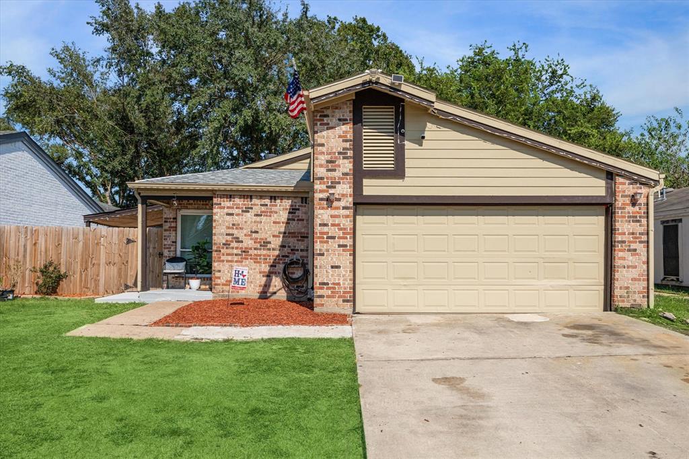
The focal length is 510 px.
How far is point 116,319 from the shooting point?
31.4 feet

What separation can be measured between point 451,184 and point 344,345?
444 centimetres

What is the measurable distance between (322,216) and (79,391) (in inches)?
220

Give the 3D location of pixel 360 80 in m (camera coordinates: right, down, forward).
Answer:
(0.32, -2.88, 9.80)

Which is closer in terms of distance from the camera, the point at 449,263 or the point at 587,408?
the point at 587,408

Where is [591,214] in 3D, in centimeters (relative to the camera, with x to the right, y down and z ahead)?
(510, -31, 1048)

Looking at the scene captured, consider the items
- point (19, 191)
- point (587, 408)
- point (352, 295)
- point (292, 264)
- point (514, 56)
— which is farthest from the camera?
point (514, 56)

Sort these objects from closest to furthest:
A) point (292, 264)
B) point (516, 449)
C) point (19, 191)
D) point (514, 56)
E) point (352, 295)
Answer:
point (516, 449) → point (352, 295) → point (292, 264) → point (19, 191) → point (514, 56)

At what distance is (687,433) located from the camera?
14.2ft

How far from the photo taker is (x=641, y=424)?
452 cm

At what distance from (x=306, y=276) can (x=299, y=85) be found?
469cm

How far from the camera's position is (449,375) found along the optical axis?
597 cm

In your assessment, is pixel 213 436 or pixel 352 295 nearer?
pixel 213 436

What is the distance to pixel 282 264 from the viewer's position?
1219 cm

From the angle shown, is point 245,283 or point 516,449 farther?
point 245,283

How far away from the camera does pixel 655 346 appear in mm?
7297

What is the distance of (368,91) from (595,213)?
531 cm

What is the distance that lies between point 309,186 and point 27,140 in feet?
46.1

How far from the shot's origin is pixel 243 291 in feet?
39.7

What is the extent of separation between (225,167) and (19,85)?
1241 centimetres

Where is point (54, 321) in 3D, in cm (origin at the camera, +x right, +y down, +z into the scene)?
(-556, 176, 975)

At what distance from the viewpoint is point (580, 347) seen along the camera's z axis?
286 inches

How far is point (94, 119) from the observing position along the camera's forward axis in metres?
28.6
